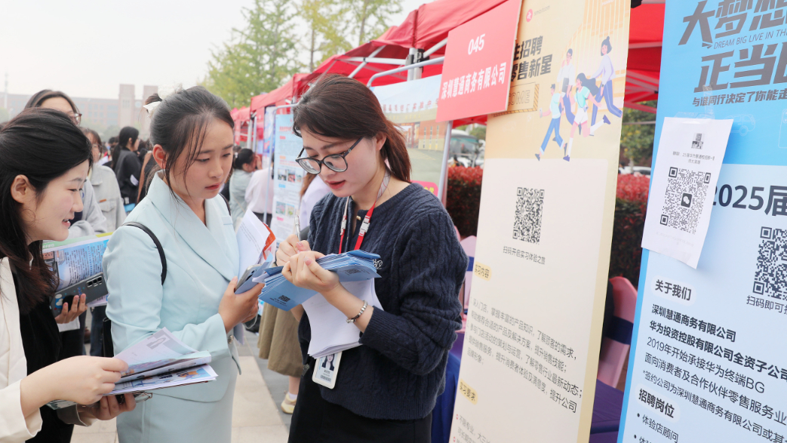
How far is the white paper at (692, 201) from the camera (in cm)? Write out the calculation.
Edge pixels: (700, 118), (667, 256)
Actual span ≈ 31.2 cm
Apparent span = √((700 − 667)² + (256 − 118)²) = 142 px
Focal length ≈ 530 px
Depth = focal length × actual span / apparent span = 530 × 31.2 / 142 = 116.5 cm
